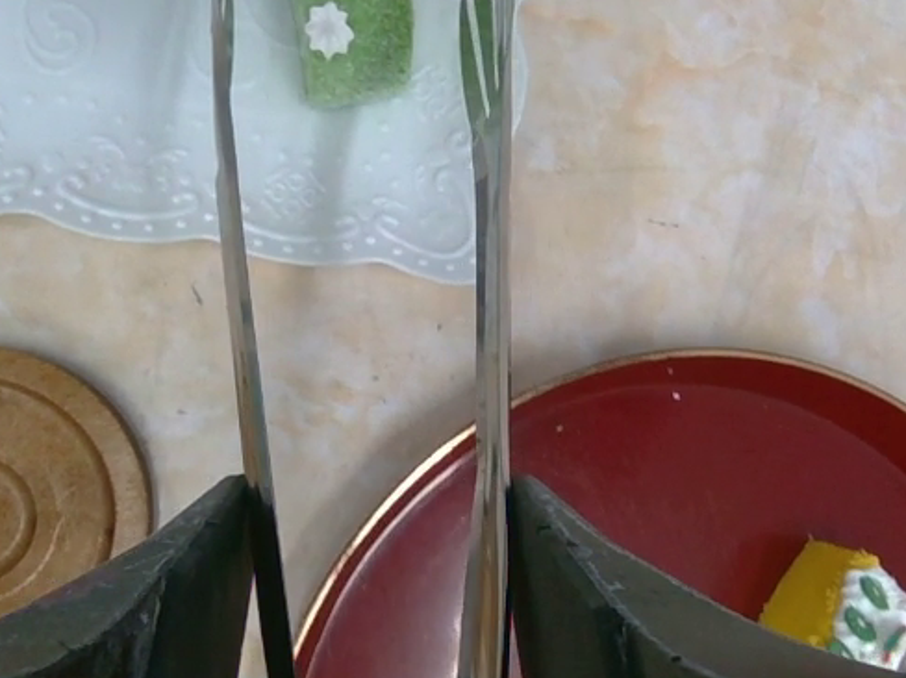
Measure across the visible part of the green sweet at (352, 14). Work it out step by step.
Actual size ≈ 3.6 cm
Opposite edges: (295, 22), (412, 6)
Size in the image = √((412 - 295)² + (22 - 6)²) = 118 px
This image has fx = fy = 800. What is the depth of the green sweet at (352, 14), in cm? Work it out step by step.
Depth = focal length × actual size / size in the image = 800 × 3.6 / 118 = 24.4 cm
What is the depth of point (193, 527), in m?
0.113
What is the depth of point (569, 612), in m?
0.099
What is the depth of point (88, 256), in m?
0.265
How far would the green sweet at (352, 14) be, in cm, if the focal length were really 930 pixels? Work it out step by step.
Depth = focal length × actual size / size in the image = 930 × 3.6 / 118 = 28.4 cm
